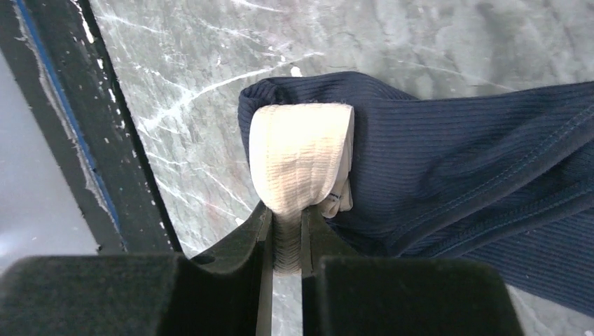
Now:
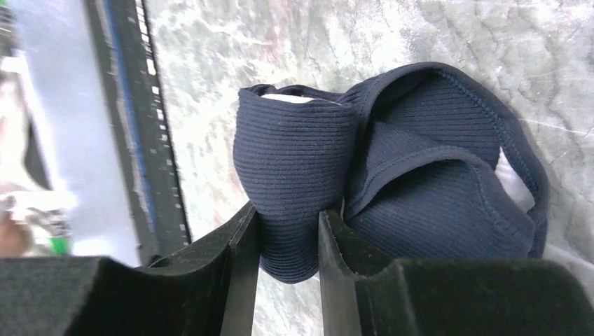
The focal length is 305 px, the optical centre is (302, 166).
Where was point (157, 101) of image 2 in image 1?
[107, 79]
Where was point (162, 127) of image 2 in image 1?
[119, 112]
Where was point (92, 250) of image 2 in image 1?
[24, 253]
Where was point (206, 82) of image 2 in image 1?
[185, 56]
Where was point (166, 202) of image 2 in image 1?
[134, 199]
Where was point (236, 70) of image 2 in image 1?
[233, 43]
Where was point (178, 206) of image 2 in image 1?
[154, 202]
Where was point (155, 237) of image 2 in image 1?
[122, 237]
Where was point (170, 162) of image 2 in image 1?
[136, 154]
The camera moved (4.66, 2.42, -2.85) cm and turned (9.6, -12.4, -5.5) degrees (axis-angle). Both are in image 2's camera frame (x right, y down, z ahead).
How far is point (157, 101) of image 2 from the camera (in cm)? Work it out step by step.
Same point in image 1: (107, 79)
Lens distortion: small
With the camera's turn undone = (107, 79) rotated by (-9.6, 12.4, 5.5) degrees = (200, 125)
Parallax in x = 200 - 157 = 43 px
Pixels from centre = 200 - 302 = -102 px
Depth = (focal length * move right - pixels from centre * move ahead) / parallax = (305 * 4.66 - (-102) * (-2.85)) / 43 = (1421.3 - 290.7) / 43 = 1130.6 / 43 = 26.3 cm
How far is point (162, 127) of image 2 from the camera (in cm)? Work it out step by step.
Same point in image 1: (119, 112)
Lens distortion: small
With the camera's turn undone = (119, 112) rotated by (-9.6, 12.4, 5.5) degrees = (205, 154)
Parallax in x = 205 - 162 = 43 px
Pixels from centre = 205 - 302 = -97 px
Depth = (focal length * move right - pixels from centre * move ahead) / parallax = (305 * 4.66 - (-97) * (-2.85)) / 43 = (1421.3 - 276.45) / 43 = 1144.85 / 43 = 26.6 cm
